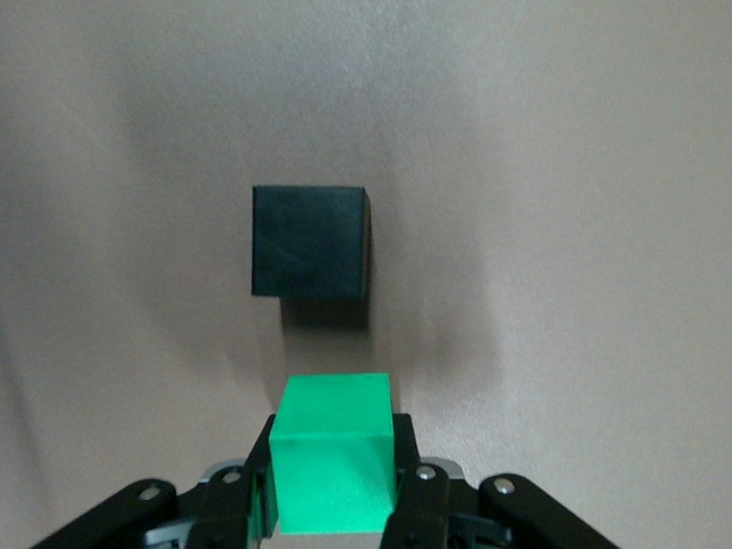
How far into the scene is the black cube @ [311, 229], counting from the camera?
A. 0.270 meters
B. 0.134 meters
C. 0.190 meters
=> B
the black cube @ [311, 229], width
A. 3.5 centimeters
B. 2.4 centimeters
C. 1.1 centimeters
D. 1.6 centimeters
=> A
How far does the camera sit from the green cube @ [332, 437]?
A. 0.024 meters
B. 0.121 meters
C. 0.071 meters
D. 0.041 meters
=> B
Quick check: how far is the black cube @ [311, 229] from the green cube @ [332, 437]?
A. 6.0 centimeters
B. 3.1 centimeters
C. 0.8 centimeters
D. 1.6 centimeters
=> A
